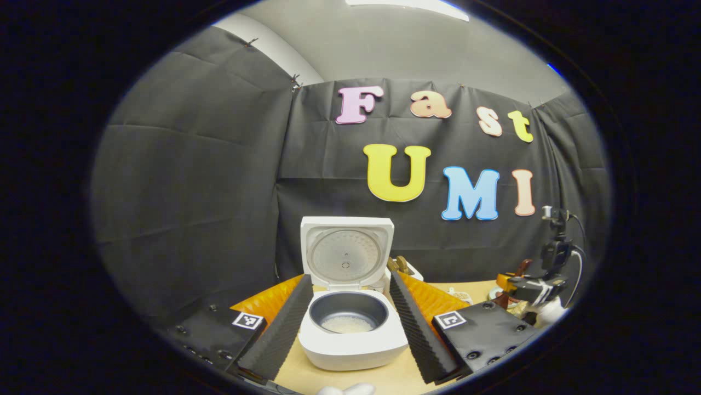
Need depth of the surface at 316,280 from the camera. A rough figure will do.
519 mm.
Need depth of the surface at 222,117 from the camera. A rough figure will do.
607 mm.
Need depth of the surface at 215,212 from the camera. A rough figure will do.
632 mm.
